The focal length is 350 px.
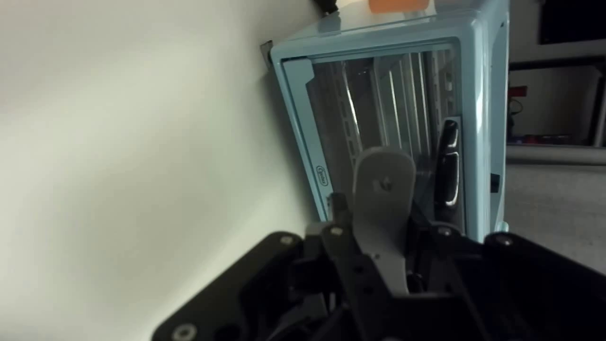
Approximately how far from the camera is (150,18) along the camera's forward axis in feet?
0.806

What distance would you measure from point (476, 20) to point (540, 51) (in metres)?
2.827

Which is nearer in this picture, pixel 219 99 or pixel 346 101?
pixel 219 99

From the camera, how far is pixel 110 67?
22.5cm

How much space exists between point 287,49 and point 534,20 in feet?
9.220

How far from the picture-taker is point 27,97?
0.625 ft

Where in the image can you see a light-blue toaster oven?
[393,108]

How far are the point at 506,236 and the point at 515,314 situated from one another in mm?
49

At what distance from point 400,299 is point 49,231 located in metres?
0.208

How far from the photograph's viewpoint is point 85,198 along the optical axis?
8.64 inches

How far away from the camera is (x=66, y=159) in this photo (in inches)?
8.21

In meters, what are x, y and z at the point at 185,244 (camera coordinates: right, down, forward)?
(-0.098, 0.061, 0.287)

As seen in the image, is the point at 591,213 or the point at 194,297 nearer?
the point at 194,297

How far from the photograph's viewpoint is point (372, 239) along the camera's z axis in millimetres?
145

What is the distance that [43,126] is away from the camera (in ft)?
0.649

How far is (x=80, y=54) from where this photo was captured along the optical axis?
0.211 m

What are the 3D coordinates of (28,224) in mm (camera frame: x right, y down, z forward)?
(-155, 30, 195)

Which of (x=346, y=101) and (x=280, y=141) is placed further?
(x=280, y=141)
